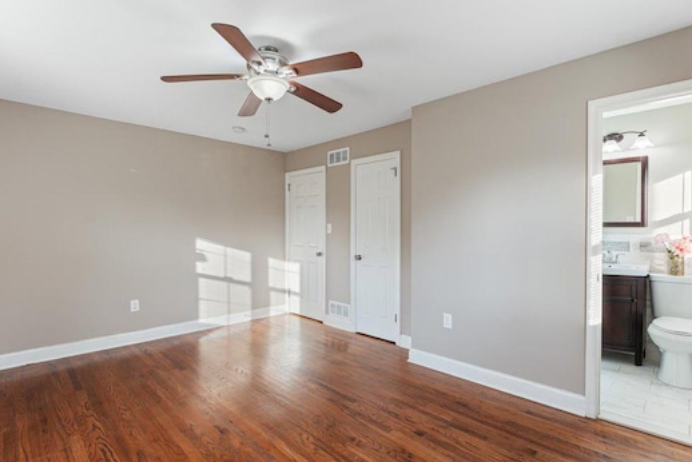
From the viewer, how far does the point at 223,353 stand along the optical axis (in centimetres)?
362

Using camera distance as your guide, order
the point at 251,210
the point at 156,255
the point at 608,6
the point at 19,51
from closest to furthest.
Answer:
the point at 608,6 < the point at 19,51 < the point at 156,255 < the point at 251,210

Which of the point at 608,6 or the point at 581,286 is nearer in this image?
the point at 608,6

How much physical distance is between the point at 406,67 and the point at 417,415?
250cm

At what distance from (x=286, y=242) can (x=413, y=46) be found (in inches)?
144

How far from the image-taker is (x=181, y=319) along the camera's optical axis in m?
4.30

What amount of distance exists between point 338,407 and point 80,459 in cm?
154

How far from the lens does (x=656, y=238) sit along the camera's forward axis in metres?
3.32

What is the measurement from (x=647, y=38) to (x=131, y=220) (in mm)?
4771

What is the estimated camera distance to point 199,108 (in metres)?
3.47

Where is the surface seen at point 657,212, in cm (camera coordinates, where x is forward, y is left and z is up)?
(332, -295, 17)

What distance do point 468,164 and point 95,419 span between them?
339cm

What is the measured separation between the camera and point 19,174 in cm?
332

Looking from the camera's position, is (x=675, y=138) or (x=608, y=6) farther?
(x=675, y=138)

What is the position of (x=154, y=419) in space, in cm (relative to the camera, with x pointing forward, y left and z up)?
(237, 129, -128)

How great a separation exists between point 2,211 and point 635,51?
5.19 meters

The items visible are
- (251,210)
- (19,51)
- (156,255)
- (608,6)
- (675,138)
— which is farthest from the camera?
(251,210)

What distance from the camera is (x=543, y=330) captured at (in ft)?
8.59

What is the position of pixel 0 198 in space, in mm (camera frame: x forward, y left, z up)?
(3226, 3169, 300)

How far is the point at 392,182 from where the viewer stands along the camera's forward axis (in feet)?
13.2

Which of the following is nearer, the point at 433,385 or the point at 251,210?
the point at 433,385

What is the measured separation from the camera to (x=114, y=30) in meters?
2.12

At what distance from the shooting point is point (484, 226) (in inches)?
116
